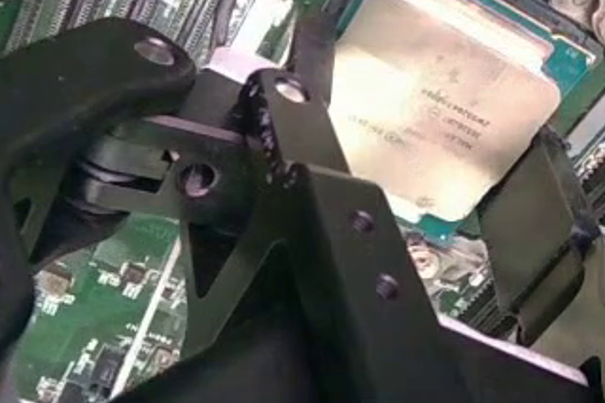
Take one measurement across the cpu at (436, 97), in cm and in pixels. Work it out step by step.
True size ≈ 4.2 cm
Edge pixels: (338, 39), (523, 150)
Size in the image = √((523 - 338)² + (150 - 39)²) = 216 px
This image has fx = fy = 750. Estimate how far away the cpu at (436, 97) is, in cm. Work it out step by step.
Distance = focal length × true size / size in the image = 750 × 4.2 / 216 = 14.6 cm
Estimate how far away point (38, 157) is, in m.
0.080
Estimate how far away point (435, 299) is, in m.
0.190
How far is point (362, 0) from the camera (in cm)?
13.7
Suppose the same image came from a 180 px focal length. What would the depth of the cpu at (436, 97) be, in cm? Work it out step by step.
Distance = focal length × true size / size in the image = 180 × 4.2 / 216 = 3.5 cm
